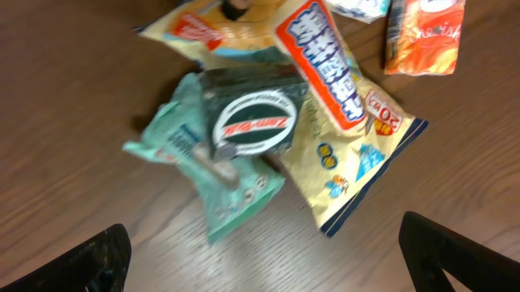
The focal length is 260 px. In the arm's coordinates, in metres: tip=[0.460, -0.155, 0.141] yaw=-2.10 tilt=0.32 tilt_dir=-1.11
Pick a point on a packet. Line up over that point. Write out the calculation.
Packet: at (237, 183)
Where the gripper would land: (232, 165)
Gap right in the image: about 0.005 m
Gap up in the image: about -0.016 m
Image right, in the arm's axes = (cos(yaw), sin(yaw)) = (cos(-2.10), sin(-2.10)) = (-0.505, -0.863)
Image up, in the arm's axes = (-sin(yaw), cos(yaw)) = (0.863, -0.505)
Move = gap right * image right + gap up * image up = 0.005 * (-0.505, -0.863) + (-0.016) * (0.863, -0.505) = (-0.016, 0.004) m
Goal = tip + move = (0.460, -0.155) + (-0.016, 0.004) = (0.444, -0.151) m
Length of the move = sqrt((-0.016)^2 + 0.004^2) = 0.016 m
Lined up to begin with (within 0.02 m)? 0.016 < 0.02, so yes
